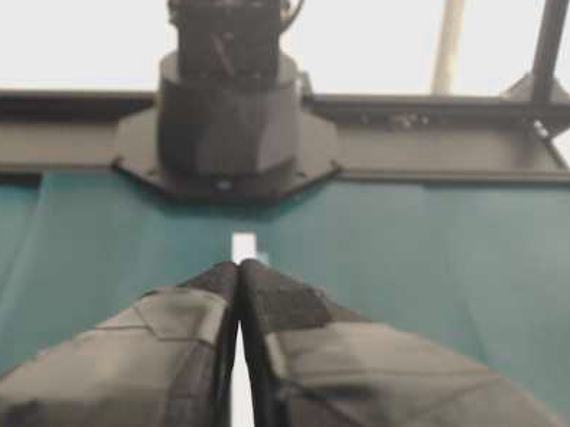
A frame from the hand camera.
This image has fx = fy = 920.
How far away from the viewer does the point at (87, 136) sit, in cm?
89.4 cm
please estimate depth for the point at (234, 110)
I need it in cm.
74.6 cm
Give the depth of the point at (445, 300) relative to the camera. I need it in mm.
654 mm
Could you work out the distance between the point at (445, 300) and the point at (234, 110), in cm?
23.1 cm
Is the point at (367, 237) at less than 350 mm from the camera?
No
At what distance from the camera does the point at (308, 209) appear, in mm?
767 mm
